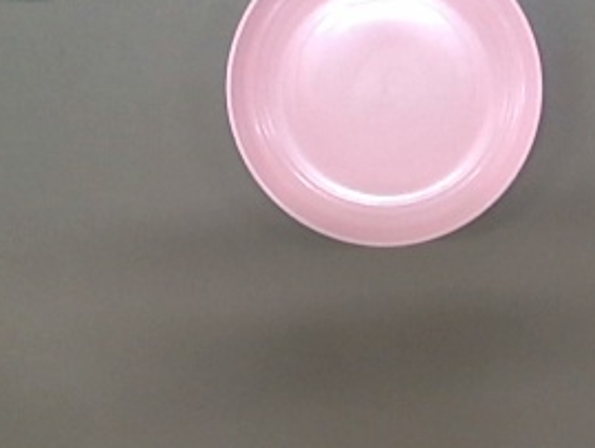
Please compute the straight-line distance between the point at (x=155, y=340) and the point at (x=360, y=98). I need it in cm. 22.0cm
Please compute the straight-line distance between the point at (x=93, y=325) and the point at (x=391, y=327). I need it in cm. 20.6cm
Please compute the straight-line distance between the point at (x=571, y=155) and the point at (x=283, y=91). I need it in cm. 19.3cm
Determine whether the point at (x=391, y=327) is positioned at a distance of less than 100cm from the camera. yes
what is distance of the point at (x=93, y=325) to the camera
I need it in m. 0.611m
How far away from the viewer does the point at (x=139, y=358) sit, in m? 0.612m
